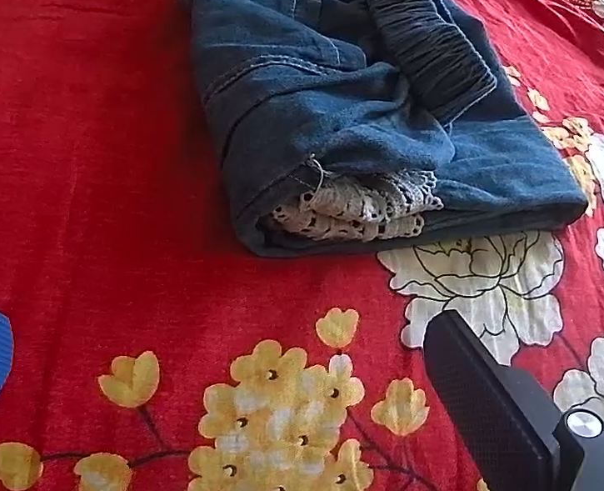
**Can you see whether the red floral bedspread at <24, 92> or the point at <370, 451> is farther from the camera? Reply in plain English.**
Farther: the red floral bedspread at <24, 92>

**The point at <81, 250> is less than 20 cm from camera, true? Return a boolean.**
True

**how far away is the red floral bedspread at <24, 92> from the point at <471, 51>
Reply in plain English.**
About 20 cm, straight-line.

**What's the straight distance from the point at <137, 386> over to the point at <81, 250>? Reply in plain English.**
Around 5 cm.

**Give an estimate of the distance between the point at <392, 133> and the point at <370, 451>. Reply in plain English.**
I'd say 12 cm.

